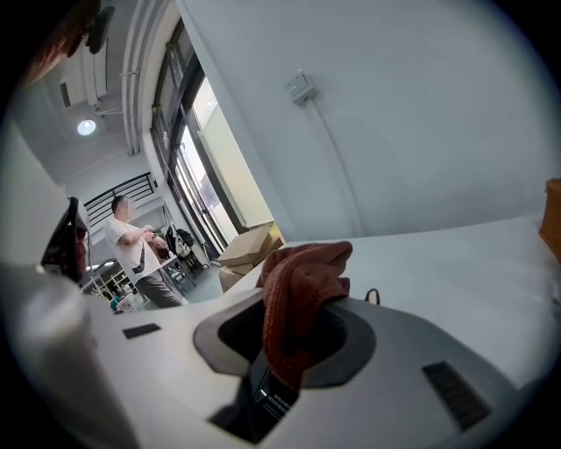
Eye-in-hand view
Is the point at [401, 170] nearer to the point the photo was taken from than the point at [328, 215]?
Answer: yes
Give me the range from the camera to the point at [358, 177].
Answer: 35.2 cm
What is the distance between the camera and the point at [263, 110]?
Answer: 40.5 cm
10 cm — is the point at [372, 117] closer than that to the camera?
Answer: no
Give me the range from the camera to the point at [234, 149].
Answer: 102.6 cm
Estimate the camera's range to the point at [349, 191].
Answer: 38.9 cm
